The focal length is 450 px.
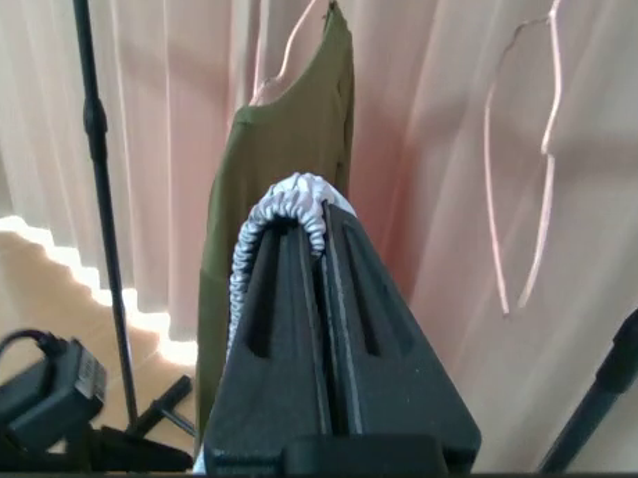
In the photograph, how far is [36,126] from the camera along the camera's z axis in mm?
1067

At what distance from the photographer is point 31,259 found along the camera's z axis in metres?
1.442

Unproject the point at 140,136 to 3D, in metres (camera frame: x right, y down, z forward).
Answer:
(-0.380, -0.219, 0.929)

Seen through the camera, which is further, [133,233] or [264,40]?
[133,233]

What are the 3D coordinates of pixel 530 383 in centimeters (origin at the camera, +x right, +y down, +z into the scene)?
(36.2, 24.9, 80.7)

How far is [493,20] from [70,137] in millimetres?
907

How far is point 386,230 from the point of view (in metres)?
0.808

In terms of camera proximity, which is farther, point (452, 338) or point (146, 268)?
point (146, 268)

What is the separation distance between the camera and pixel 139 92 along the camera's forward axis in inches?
34.32

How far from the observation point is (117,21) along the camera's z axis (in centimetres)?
79.8

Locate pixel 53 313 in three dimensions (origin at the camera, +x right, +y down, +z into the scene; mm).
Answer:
(-798, 226, 1284)

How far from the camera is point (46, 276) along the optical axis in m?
1.395

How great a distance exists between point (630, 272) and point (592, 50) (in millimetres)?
307

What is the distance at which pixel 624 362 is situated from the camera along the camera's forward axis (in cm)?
45.8

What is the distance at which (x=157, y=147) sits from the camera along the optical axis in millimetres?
926

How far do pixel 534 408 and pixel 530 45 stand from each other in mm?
607

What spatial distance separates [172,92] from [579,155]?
654 millimetres

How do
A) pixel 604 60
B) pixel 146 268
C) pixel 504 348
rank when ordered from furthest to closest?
pixel 146 268
pixel 504 348
pixel 604 60

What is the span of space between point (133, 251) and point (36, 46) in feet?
1.686

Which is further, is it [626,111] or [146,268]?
[146,268]

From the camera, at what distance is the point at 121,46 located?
2.712 feet

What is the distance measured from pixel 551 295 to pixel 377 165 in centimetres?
33.4

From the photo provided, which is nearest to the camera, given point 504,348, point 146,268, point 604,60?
point 604,60
